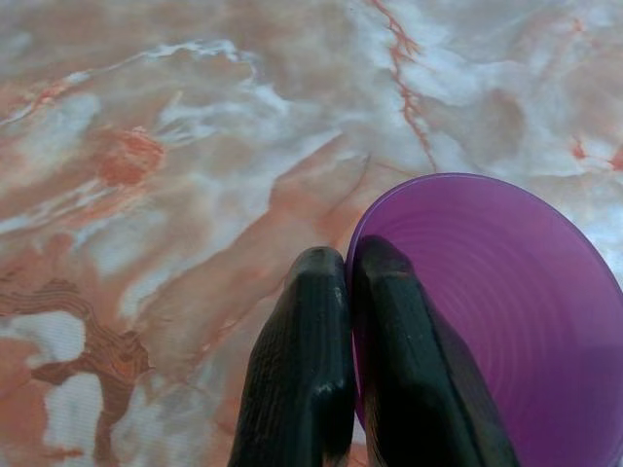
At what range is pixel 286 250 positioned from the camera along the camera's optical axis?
0.189 m

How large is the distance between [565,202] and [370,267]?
0.181m

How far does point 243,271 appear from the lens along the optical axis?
0.183 meters

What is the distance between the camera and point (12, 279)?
6.97 inches

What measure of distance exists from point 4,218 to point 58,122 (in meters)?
0.068

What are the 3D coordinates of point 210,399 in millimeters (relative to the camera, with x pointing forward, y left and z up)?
(154, 40, -65)

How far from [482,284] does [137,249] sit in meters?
0.150

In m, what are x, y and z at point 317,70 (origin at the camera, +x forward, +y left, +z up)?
(0.261, -0.003, 0.107)

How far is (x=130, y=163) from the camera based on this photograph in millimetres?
214

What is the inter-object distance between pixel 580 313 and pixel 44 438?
188mm

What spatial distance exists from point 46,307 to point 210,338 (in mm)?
74

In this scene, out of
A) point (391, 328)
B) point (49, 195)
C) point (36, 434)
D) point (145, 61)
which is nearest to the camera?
point (391, 328)

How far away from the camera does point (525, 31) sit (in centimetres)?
29.5

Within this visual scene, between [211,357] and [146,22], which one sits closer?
[211,357]

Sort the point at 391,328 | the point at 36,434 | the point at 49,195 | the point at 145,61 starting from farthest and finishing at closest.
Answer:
the point at 145,61
the point at 49,195
the point at 36,434
the point at 391,328

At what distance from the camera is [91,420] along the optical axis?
0.149 metres

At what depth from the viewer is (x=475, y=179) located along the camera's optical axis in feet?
0.391

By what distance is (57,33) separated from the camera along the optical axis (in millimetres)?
275

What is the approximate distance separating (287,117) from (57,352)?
0.545 feet

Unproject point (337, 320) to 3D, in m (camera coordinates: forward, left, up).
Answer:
(0.065, -0.004, -0.014)

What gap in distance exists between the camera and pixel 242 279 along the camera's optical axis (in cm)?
18.1

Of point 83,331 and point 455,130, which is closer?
point 83,331

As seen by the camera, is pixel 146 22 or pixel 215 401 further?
pixel 146 22
